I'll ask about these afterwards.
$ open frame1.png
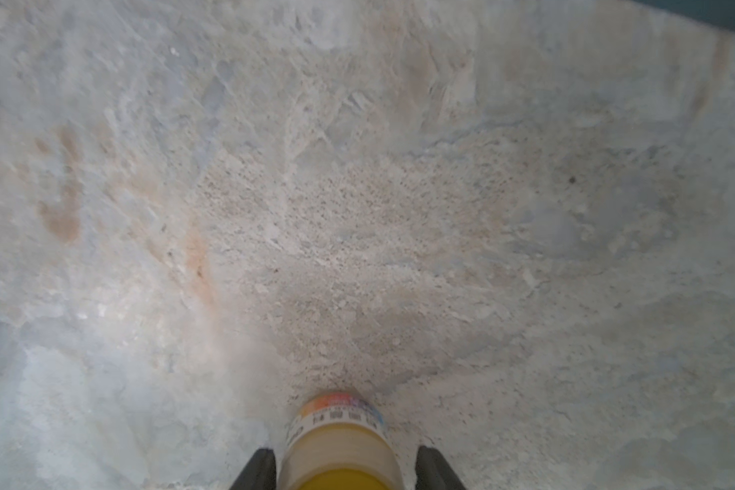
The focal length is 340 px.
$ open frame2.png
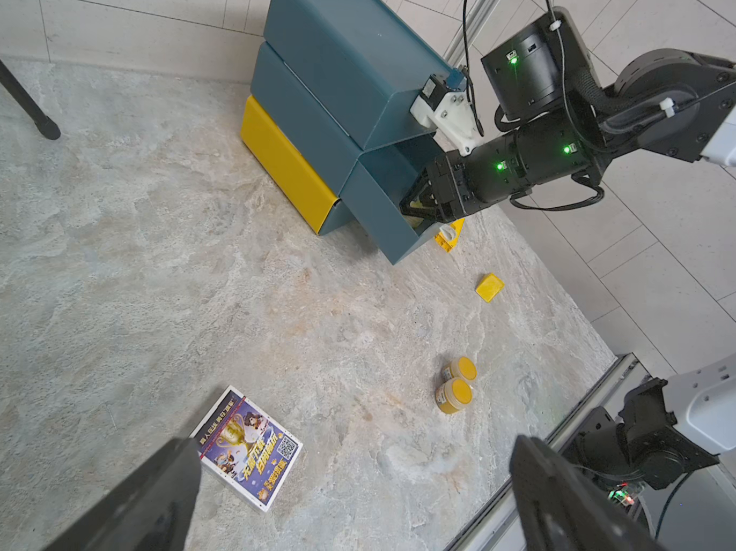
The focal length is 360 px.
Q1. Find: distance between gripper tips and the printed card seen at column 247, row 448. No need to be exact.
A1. 11 inches

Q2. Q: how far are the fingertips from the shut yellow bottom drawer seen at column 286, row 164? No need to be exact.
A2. 17 inches

